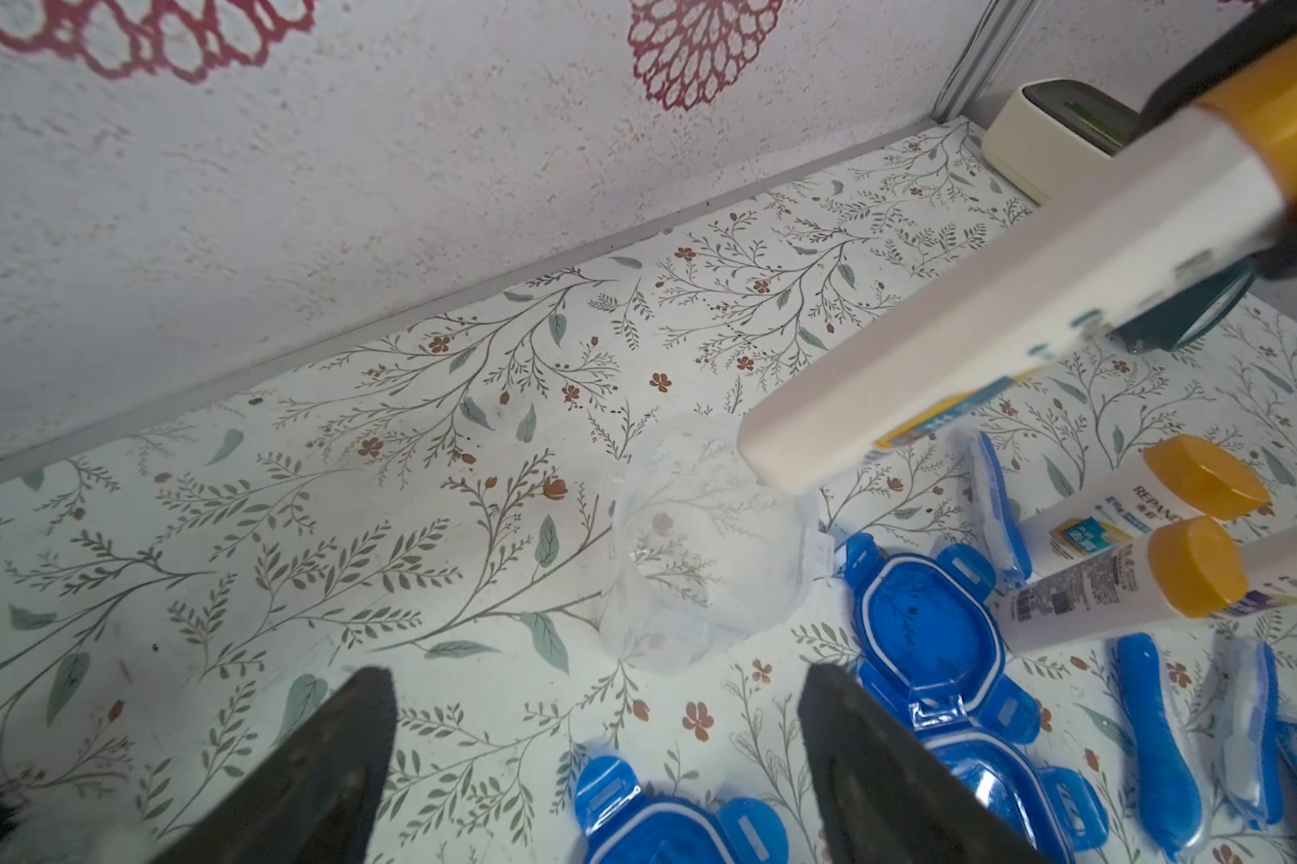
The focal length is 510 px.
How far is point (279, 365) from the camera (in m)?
0.368
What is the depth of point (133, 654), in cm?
26.8
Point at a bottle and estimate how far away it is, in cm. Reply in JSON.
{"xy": [1174, 575], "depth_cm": 22.9}
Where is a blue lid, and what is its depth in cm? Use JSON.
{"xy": [634, 827], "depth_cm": 24.5}
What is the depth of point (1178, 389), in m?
0.446
